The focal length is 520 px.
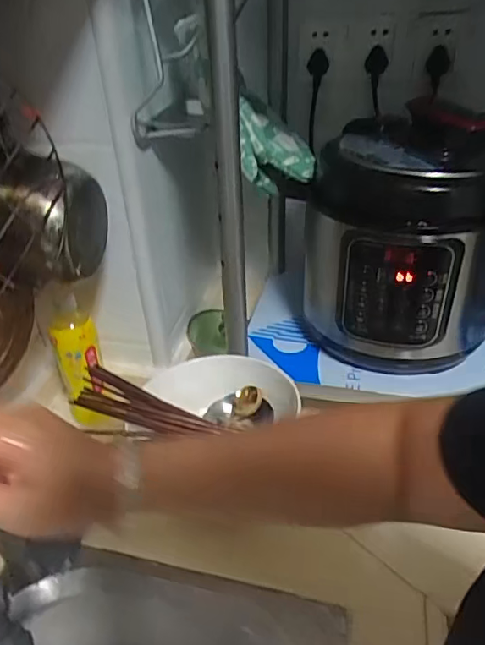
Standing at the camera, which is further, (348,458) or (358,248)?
(358,248)

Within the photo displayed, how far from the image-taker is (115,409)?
1.949 feet

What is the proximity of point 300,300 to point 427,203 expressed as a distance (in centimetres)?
39.5

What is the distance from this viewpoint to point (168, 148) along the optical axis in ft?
2.28

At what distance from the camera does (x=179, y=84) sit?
2.535 ft

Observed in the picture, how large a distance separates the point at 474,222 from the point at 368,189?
12.4 centimetres

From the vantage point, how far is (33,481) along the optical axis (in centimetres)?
26.9

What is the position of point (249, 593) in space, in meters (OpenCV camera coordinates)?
(0.007, 0.296, 0.553)

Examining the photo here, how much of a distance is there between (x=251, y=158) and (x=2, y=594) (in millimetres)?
523

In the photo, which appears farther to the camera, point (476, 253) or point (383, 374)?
point (383, 374)

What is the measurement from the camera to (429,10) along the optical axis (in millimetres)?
796

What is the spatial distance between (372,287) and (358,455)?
13.43 inches

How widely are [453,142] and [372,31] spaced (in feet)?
0.94

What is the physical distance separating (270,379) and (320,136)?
0.58 meters

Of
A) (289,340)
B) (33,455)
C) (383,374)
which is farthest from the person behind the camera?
(289,340)

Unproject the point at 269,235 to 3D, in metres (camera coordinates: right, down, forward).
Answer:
(0.043, -0.139, 0.834)

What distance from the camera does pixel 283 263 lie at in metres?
0.90

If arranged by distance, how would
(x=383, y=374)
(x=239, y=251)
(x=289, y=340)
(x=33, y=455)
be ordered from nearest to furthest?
(x=33, y=455) → (x=239, y=251) → (x=383, y=374) → (x=289, y=340)

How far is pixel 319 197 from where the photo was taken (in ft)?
2.16

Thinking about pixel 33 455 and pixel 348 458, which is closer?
pixel 33 455

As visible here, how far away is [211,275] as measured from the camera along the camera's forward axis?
0.96m

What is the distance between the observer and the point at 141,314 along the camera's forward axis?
0.79 metres

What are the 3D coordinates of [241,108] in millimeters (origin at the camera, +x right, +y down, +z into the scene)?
(-2, -262, 644)
